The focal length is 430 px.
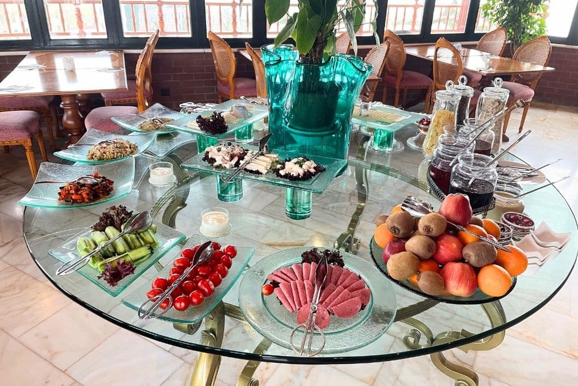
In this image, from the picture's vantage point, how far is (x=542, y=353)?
1.72 m

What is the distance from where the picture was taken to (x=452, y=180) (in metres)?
1.21

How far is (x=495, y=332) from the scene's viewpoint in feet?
2.96

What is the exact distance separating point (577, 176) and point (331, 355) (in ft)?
11.0

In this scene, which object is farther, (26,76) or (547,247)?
(26,76)

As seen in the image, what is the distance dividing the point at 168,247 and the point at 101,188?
36cm

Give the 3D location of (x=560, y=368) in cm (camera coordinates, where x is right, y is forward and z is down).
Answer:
(105, 166, 68)

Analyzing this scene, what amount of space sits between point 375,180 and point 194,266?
32.4 inches

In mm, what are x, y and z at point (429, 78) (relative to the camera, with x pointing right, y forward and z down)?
(1463, 4465, -1184)

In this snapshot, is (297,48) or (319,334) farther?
(297,48)

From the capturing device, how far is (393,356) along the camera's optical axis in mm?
824

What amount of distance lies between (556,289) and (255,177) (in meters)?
0.80

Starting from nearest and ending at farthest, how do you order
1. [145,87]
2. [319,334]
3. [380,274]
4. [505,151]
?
[319,334] → [380,274] → [505,151] → [145,87]

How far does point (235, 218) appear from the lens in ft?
4.22

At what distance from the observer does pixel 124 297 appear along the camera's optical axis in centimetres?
90

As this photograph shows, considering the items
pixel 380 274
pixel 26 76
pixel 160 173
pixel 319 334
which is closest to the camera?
pixel 319 334

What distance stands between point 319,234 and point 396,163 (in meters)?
0.55

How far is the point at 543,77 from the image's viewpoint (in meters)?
5.31

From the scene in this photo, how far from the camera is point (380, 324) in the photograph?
33.8 inches

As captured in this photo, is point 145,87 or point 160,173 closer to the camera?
point 160,173

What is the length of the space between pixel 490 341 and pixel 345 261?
0.55m

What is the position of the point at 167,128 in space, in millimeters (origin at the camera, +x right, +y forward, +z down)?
(-479, 1701, -257)

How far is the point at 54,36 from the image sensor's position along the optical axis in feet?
12.6
